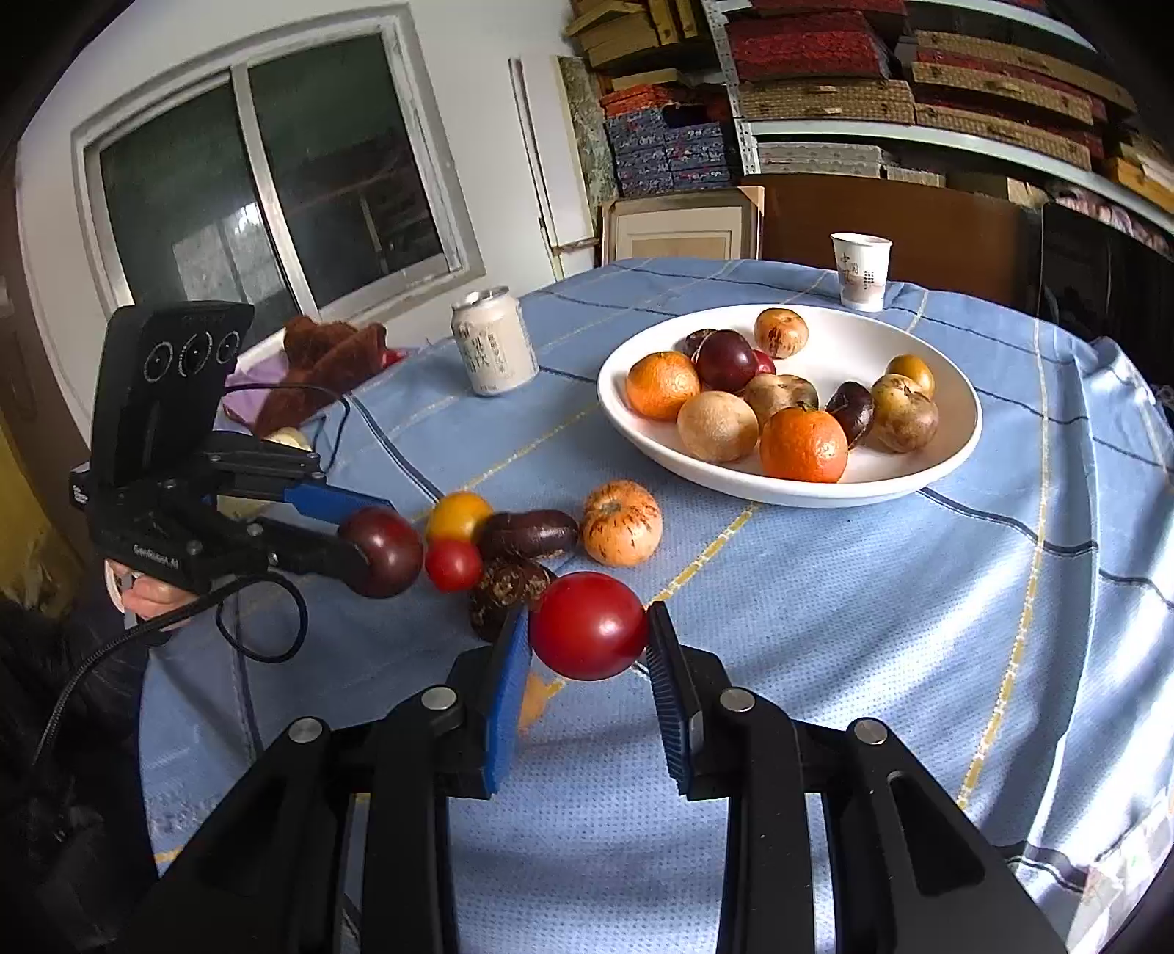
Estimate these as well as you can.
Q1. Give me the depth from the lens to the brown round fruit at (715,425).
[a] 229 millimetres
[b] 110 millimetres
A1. [a] 229 millimetres

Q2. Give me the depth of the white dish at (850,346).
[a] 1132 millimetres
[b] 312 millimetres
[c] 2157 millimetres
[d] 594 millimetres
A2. [b] 312 millimetres

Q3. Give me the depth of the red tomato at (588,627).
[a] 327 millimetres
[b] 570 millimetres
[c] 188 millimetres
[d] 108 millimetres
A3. [d] 108 millimetres

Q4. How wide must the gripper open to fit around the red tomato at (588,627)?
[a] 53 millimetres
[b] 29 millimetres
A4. [b] 29 millimetres

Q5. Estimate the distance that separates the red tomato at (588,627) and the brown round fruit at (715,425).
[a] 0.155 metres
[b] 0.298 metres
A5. [a] 0.155 metres

